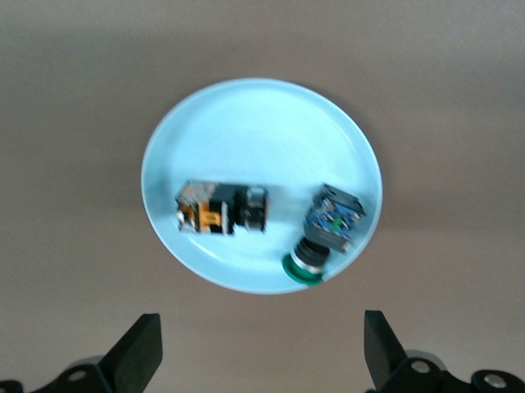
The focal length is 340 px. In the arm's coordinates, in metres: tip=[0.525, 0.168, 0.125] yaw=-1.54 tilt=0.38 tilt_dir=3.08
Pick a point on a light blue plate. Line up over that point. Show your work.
Light blue plate: pixel (267, 132)
Going straight down, the gripper lands at: (279, 192)
Gap right in the image ≈ -0.007 m
Gap up in the image ≈ 0.050 m
Image right, in the arm's axes = (cos(yaw), sin(yaw)) = (cos(-1.54), sin(-1.54)) = (0.031, -1.000)
Image up, in the arm's axes = (-sin(yaw), cos(yaw)) = (1.000, 0.031)
Move = gap right × image right + gap up × image up = -0.007 × (0.031, -1.000) + 0.050 × (1.000, 0.031) = (0.050, 0.009) m
Goal = tip + move = (0.525, 0.168) + (0.050, 0.009) = (0.575, 0.177) m
Distance to move = √(0.050² + 0.009²) = 0.051 m
Lined up already (within 0.02 m)? 0.051 ≥ 0.02, so no
